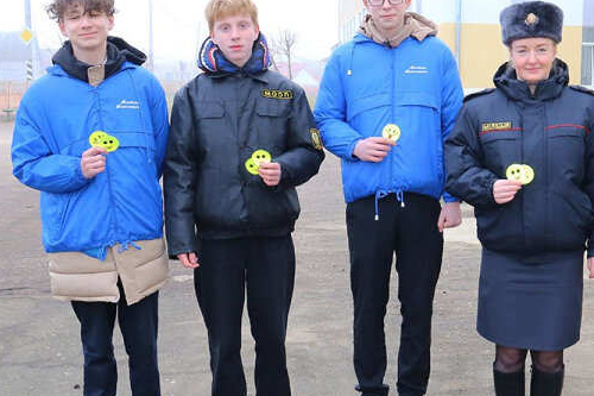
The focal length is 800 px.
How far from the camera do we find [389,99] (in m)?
3.92

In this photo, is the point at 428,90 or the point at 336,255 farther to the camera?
the point at 336,255

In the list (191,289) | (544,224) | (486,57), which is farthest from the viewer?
(486,57)

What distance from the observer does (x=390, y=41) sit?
3.96m

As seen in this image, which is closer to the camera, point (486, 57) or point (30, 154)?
point (30, 154)

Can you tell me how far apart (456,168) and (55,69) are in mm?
1875

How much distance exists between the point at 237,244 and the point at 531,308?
1.40 meters

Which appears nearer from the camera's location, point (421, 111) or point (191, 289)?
point (421, 111)

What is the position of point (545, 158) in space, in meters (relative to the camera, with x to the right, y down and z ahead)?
(1.09, -0.17, 3.45)

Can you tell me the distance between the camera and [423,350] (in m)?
4.08

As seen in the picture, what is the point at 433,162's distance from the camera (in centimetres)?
391

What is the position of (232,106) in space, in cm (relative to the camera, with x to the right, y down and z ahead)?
(-30, -43, 378)

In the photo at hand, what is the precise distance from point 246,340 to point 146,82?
7.82ft

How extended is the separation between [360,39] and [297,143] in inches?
25.6

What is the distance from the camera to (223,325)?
154 inches

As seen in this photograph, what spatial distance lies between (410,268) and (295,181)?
0.74 metres

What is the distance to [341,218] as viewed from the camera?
10512mm

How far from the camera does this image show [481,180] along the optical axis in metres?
3.46

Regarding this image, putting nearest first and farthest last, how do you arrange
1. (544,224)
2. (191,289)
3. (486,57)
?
(544,224) < (191,289) < (486,57)

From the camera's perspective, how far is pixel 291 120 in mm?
3854

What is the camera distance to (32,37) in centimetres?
3213

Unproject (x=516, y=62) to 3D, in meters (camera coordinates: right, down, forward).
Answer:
(0.98, -0.61, 3.55)

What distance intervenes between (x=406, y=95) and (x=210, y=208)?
110 cm
